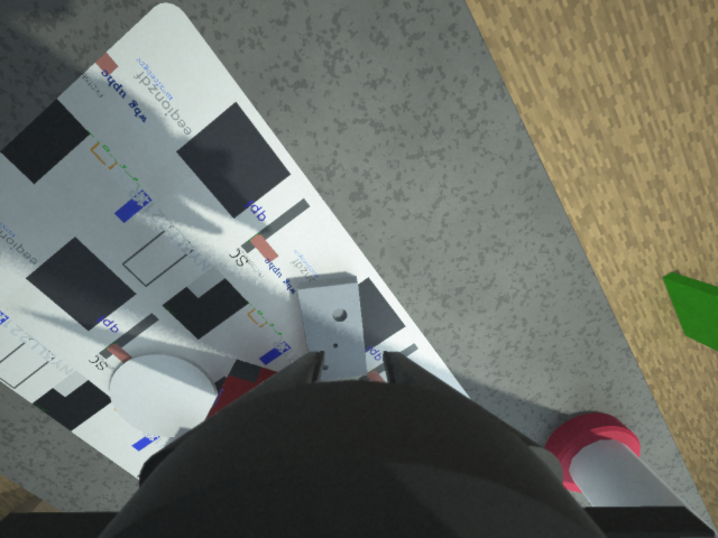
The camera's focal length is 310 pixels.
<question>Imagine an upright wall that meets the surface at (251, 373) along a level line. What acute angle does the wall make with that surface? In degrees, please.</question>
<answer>0 degrees</answer>
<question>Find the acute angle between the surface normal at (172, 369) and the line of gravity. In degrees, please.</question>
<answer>0 degrees</answer>
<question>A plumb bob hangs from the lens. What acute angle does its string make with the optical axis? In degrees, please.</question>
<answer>19 degrees</answer>
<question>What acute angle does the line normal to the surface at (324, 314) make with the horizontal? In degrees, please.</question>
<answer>90 degrees</answer>
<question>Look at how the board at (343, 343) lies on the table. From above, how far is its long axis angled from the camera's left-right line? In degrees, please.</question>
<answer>84 degrees</answer>
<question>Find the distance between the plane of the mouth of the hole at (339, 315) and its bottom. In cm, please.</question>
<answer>0.5 centimetres</answer>
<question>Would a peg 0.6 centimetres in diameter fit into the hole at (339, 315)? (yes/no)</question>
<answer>Yes</answer>
